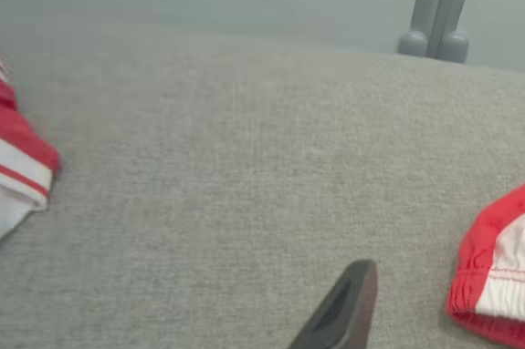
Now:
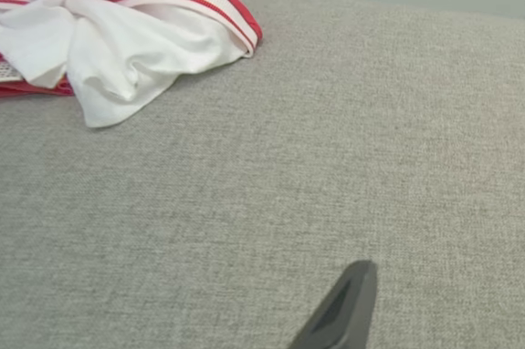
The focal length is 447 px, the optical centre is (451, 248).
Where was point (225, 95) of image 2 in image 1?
[9, 300]
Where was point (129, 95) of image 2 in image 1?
out of view
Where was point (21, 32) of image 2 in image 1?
out of view
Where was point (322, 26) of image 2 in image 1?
[155, 122]
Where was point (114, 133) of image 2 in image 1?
out of view
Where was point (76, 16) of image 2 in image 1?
out of view
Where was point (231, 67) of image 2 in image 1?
[16, 234]
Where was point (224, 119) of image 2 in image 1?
out of view
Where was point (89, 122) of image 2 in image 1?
out of view
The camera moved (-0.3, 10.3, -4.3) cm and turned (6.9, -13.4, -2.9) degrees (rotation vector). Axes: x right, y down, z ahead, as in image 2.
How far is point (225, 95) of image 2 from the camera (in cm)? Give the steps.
Match in image 1: (9, 300)
Lens distortion: too large to triangulate
Depth ≈ 21.2 cm
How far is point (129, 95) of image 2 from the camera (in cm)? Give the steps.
Match in image 1: out of view, so can't triangulate
Depth ≈ 19.1 cm
